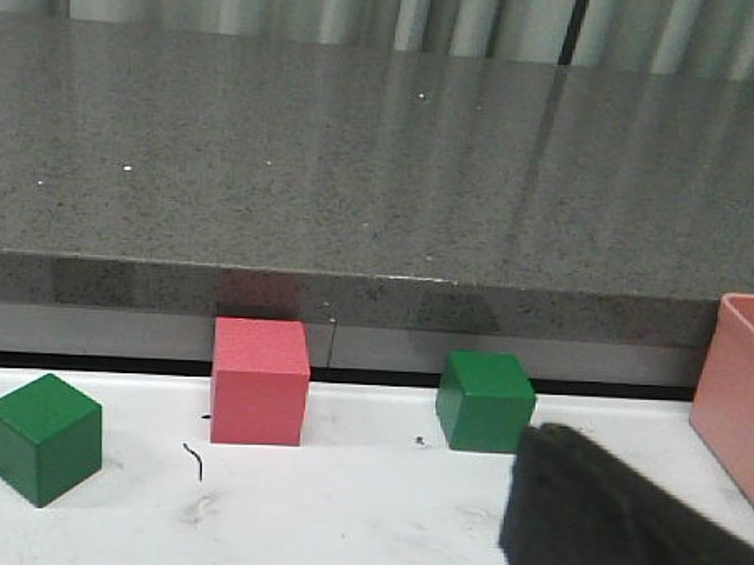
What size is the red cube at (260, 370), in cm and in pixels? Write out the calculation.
Real span ~ 8.1 cm
Endpoints: (256, 444), (263, 321)
Apparent span = sqrt((263 - 256)**2 + (444 - 321)**2) = 123 px
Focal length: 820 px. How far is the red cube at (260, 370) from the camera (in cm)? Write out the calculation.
Distance = focal length * real span / apparent span = 820 * 8.1 / 123 = 54.0 cm
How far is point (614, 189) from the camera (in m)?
0.74
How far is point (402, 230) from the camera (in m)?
0.62
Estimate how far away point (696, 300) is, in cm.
57.2
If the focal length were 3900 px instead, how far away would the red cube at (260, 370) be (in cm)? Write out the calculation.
Distance = focal length * real span / apparent span = 3900 * 8.1 / 123 = 256.8 cm
